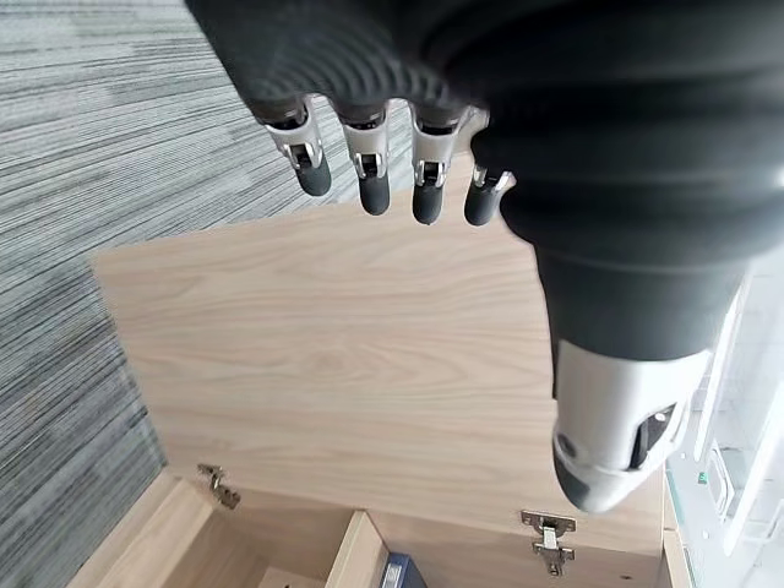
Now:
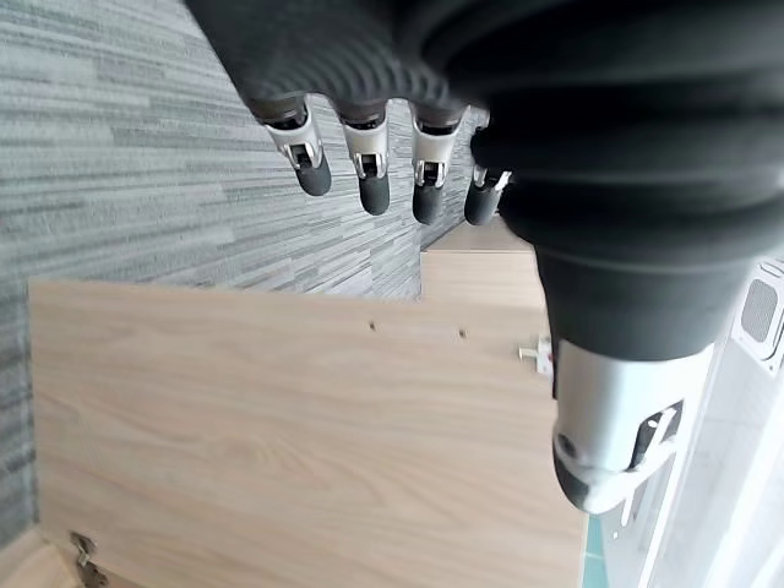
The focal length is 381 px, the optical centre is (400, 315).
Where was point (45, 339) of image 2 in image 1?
[122, 306]
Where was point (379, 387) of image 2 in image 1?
[445, 273]
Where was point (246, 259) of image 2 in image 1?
[269, 200]
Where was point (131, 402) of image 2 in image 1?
[217, 342]
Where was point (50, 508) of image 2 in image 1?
[173, 450]
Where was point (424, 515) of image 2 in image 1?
[510, 378]
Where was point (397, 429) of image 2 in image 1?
[471, 308]
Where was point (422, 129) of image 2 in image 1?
on the gripper
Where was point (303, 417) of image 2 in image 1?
[378, 318]
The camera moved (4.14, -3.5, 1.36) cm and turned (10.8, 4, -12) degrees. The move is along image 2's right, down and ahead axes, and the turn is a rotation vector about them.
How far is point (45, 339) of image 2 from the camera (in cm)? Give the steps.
Match in image 1: (122, 306)
Lens distortion: small
With the camera's turn undone = (122, 306) rotated by (-10.8, -4, 12) degrees = (80, 315)
Shift in x = 80 - 45 = 35 px
Pixels from centre = 80 - 400 = -320 px
Depth = (focal length * move right - pixels from centre * move ahead) / shift = (381 * 4.14 - (-320) * 1.36) / 35 = (1577.34 - (-435.2)) / 35 = 2012.54 / 35 = 57.5 cm
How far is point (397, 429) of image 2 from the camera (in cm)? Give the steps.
Match in image 1: (471, 308)
Lens distortion: small
With the camera's turn undone = (471, 308) rotated by (-10.8, -4, 12) degrees = (437, 392)
Shift in x = 437 - 397 = 40 px
Pixels from centre = 437 - 400 = 37 px
Depth = (focal length * move right - pixels from centre * move ahead) / shift = (381 * 4.14 - 37 * 1.36) / 40 = (1577.34 - 50.32) / 40 = 1527.02 / 40 = 38.2 cm
